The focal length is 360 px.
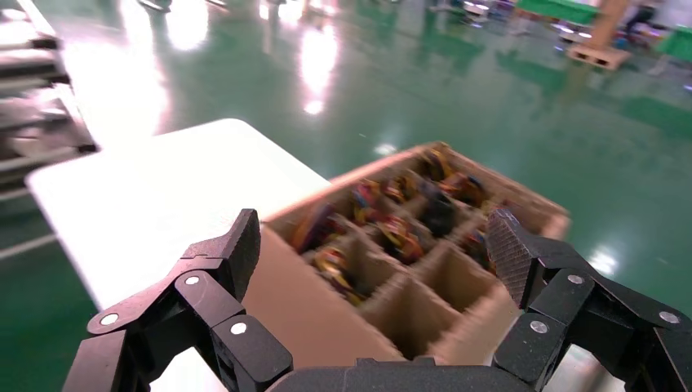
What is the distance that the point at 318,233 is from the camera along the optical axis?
0.47 m

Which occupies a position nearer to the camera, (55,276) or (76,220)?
(76,220)

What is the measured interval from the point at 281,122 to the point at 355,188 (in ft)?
6.96

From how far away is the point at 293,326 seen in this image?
402 mm

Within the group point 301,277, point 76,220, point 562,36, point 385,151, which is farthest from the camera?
point 562,36

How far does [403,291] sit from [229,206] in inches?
21.58

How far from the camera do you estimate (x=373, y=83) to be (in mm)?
3277

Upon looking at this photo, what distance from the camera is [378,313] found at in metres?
0.42

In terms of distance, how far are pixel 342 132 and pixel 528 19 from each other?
4.90 metres

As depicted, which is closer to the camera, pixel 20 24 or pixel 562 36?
pixel 20 24

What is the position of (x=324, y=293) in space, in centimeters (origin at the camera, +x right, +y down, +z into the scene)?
(-2.6, 10.1, 38.3)

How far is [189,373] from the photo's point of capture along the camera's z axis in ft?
1.81

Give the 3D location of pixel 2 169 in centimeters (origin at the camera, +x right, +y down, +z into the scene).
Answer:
(-113.8, -10.0, 116.3)

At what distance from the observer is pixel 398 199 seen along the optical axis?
56.5 cm

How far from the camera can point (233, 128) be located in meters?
1.12

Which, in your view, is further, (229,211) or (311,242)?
(229,211)

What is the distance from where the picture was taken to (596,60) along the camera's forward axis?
4.77 metres

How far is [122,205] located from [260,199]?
0.31m

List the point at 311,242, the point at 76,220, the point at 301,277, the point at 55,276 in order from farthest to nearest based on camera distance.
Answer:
the point at 55,276
the point at 76,220
the point at 311,242
the point at 301,277

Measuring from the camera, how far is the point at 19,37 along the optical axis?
106.8 centimetres

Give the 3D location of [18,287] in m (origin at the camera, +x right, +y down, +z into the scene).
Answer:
(-1.223, 0.326, 1.308)

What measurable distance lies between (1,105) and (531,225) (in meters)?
1.97

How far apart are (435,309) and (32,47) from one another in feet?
4.49
